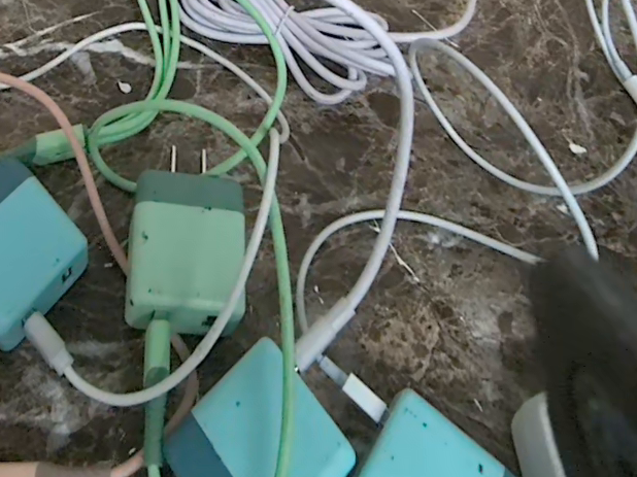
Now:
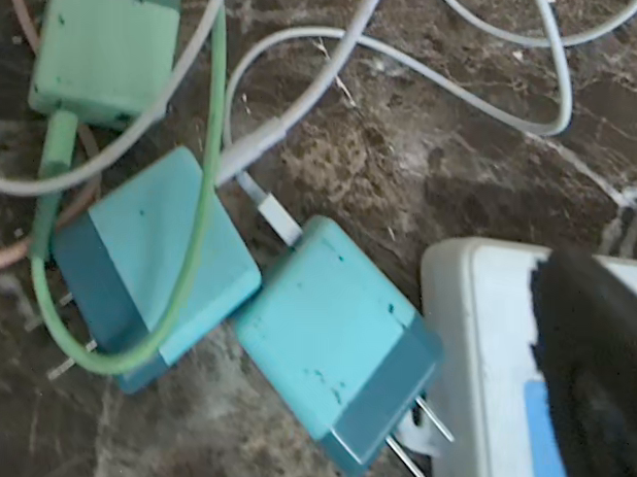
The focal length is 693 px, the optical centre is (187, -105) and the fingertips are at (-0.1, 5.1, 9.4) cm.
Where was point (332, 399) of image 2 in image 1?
out of view
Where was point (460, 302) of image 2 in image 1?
[549, 463]
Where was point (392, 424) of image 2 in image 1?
out of view
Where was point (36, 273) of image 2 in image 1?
out of view
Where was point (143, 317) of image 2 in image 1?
out of view
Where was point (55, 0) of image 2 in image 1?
[137, 221]
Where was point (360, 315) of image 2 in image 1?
out of view
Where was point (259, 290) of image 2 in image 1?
[356, 468]
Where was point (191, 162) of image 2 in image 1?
[273, 349]
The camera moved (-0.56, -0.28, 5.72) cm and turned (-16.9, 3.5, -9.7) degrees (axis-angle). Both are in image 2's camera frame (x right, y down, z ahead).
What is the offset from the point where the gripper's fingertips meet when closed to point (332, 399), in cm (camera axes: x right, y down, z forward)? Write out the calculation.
In image 1: out of view, so can't triangulate
Depth by eye ~ 18.1 cm
Right of the camera ~ 3.8 cm
Down from the camera ~ 12.3 cm
From the fingertips = (right, down, depth) - fingertips = (3.8, 12.3, 18.1) - (-0.1, 5.1, 9.4) = (3.9, 7.2, 8.7) cm
Would the fingertips close on that exact spot? no
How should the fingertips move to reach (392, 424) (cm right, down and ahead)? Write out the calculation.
In image 1: out of view, so can't triangulate
Depth by eye ~ 18.1 cm
Right of the camera ~ 5.4 cm
Down from the camera ~ 13.0 cm
From the fingertips = (right, down, depth) - fingertips = (5.4, 13.0, 18.1) - (-0.1, 5.1, 9.4) = (5.5, 7.9, 8.7) cm
Would the fingertips close on that exact spot? no
